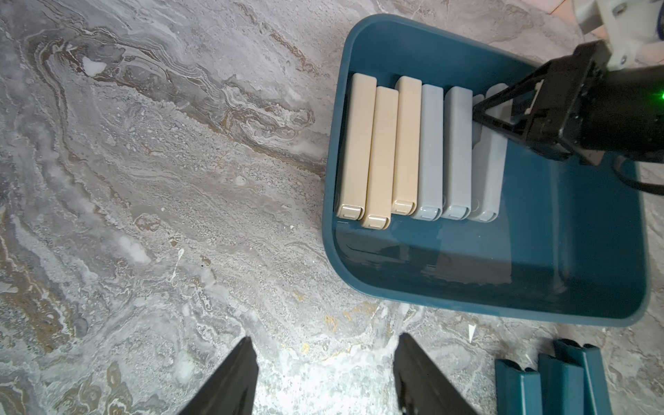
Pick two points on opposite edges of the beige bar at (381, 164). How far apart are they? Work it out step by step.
Real size: about 14.1 cm
Opposite edges: (374, 228), (391, 89)
Size in pixels = sqrt((391 - 374)^2 + (228 - 89)^2) = 140 px
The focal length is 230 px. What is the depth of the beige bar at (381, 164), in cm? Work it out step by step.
Distance from the camera = focal length * real size / size in pixels = 230 * 14.1 / 140 = 23.2 cm
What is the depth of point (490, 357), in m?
0.268
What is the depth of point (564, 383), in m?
0.252
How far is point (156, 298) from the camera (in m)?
0.214
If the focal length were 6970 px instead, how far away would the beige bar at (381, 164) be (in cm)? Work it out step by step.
Distance from the camera = focal length * real size / size in pixels = 6970 * 14.1 / 140 = 702.0 cm
